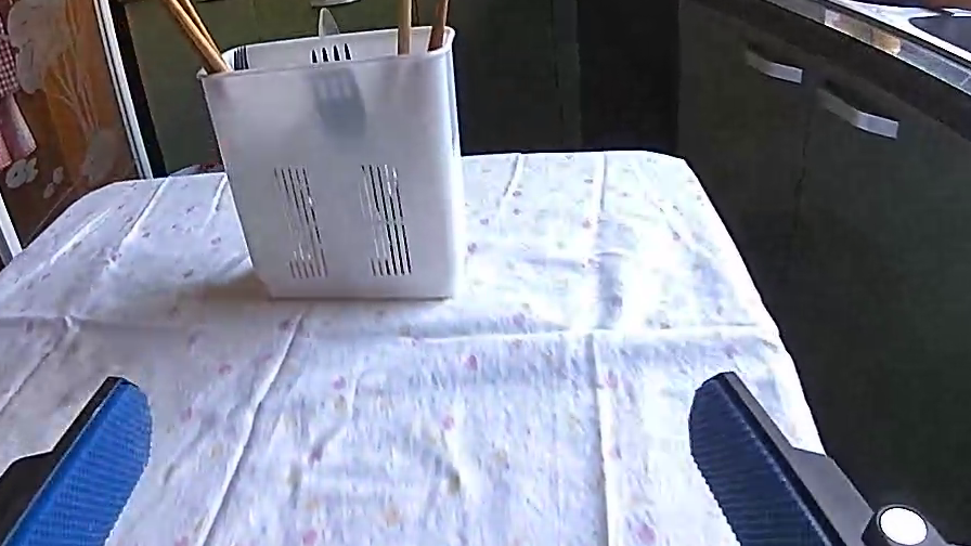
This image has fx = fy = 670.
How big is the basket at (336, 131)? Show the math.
Physical size ≈ 16.2 cm
Edge pixels: (326, 37), (343, 297)
Size in pixels = √((343 - 326)² + (297 - 37)²) = 261 px
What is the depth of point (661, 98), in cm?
117.3
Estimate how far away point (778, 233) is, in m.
0.80
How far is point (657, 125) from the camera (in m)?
1.22
